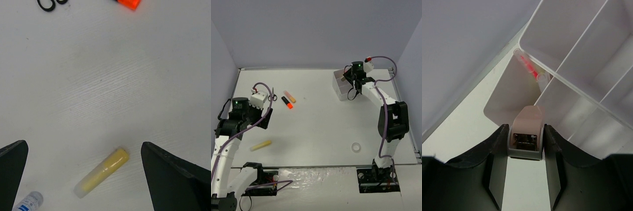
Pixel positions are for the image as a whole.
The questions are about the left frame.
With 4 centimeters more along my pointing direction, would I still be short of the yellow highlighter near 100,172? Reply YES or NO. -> YES
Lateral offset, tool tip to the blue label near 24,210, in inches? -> Around 4.0 inches left.
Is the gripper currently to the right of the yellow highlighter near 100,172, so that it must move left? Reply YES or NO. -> NO
